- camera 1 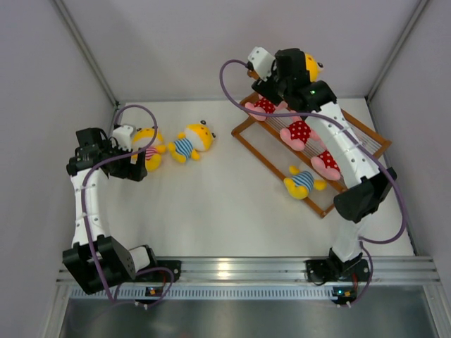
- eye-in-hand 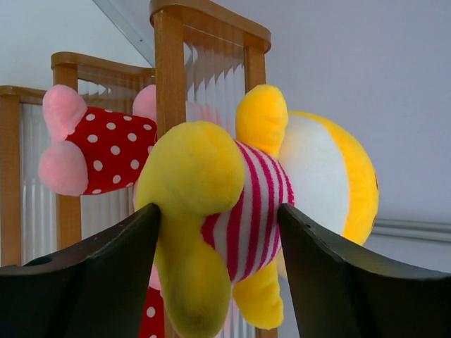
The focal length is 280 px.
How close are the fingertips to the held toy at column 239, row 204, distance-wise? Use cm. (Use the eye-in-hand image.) 2.5 cm.
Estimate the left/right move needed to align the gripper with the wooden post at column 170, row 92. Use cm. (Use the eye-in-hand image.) 3.3 cm to the left, more or less.
